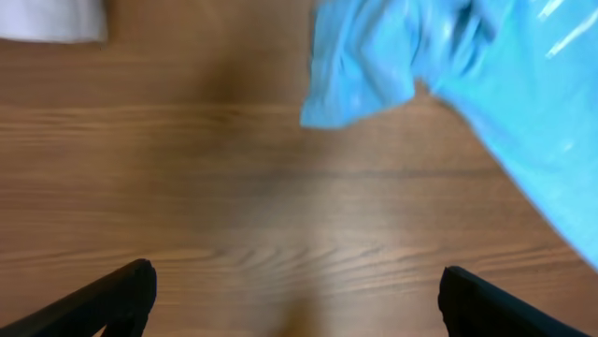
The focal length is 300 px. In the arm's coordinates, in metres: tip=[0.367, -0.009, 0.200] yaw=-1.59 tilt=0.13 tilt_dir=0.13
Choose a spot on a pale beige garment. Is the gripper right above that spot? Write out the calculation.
Pale beige garment: at (65, 21)
Spot straight below the gripper: (304, 134)
Gap right in the picture ≈ -0.166 m
Gap up in the picture ≈ 0.090 m
Picture right, in the arm's axes = (cos(yaw), sin(yaw)) = (cos(-1.59), sin(-1.59)) = (-0.019, -1.000)
Picture up, in the arm's axes = (-sin(yaw), cos(yaw)) = (1.000, -0.019)
Move = gap right × picture right + gap up × picture up = -0.166 × (-0.019, -1.000) + 0.090 × (1.000, -0.019) = (0.093, 0.164) m
Goal = tip + move = (0.367, -0.009) + (0.093, 0.164) = (0.460, 0.155) m
Length of the move = √(0.093² + 0.164²) = 0.189 m
Lined up (within 0.02 m)? 0.189 ≥ 0.02, so no
